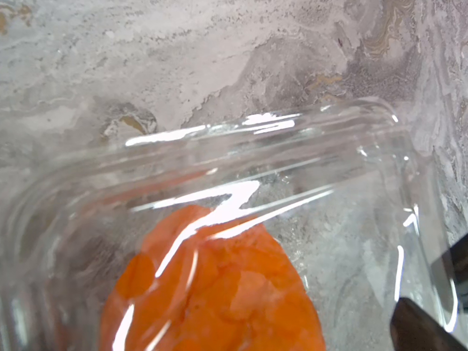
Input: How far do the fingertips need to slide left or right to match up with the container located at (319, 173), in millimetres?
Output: 43 mm right.
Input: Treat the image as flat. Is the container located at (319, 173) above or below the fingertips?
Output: Above.
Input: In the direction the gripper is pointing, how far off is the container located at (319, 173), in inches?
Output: 3.5 in.
